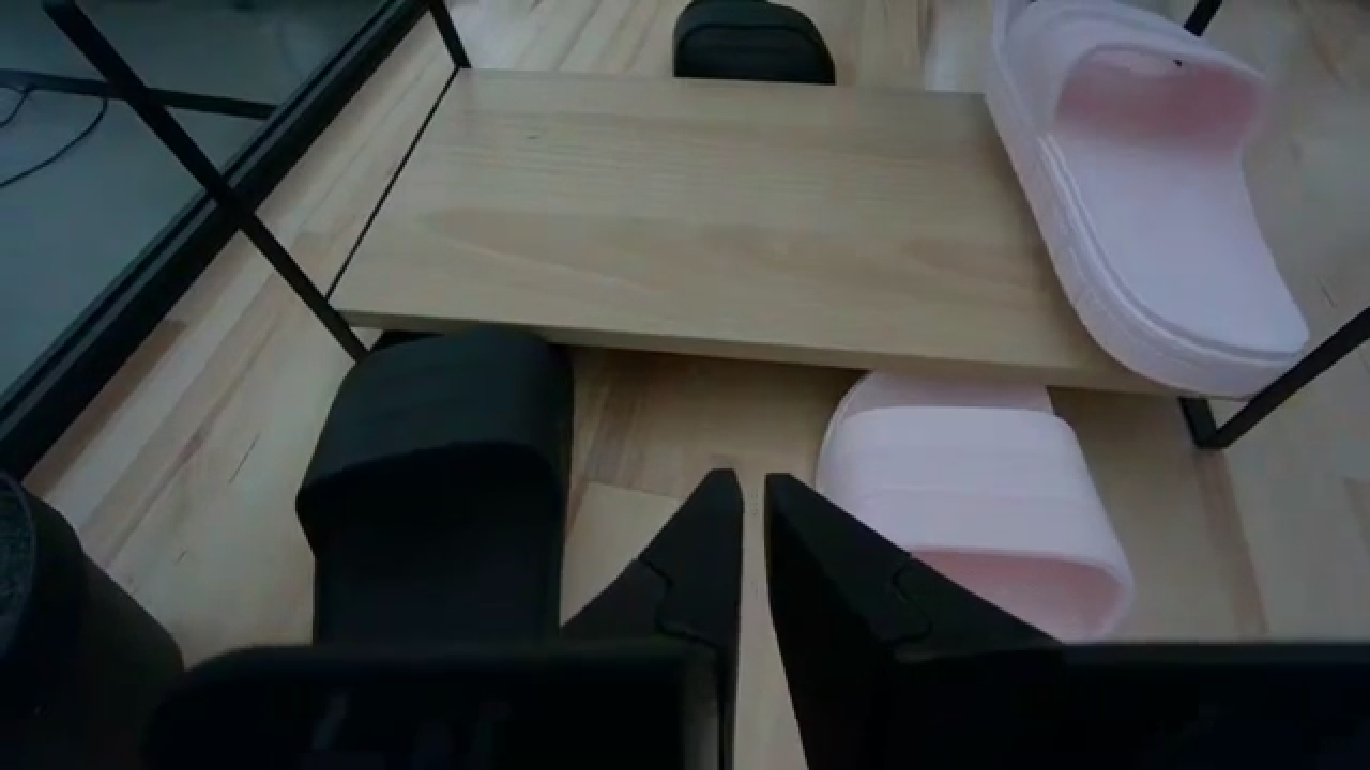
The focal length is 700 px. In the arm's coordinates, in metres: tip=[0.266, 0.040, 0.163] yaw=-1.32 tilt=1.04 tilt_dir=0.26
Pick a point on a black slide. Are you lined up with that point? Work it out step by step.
Black slide: pixel (431, 503)
Where the gripper would land if lowered vertically: (725, 762)
Gap right in the image ≈ -0.107 m
Gap up in the image ≈ 0.074 m
Image right, in the arm's axes = (cos(yaw), sin(yaw)) = (cos(-1.32), sin(-1.32)) = (0.248, -0.969)
Image up, in the arm's axes = (-sin(yaw), cos(yaw)) = (0.969, 0.248)
Move = gap right × image right + gap up × image up = -0.107 × (0.248, -0.969) + 0.074 × (0.969, 0.248) = (0.045, 0.122) m
Target = tip + move = (0.266, 0.040) + (0.045, 0.122) = (0.311, 0.162) m
Distance to move = √(0.045² + 0.122²) = 0.130 m
Lined up (within 0.02 m)? 0.130 ≥ 0.02, so no
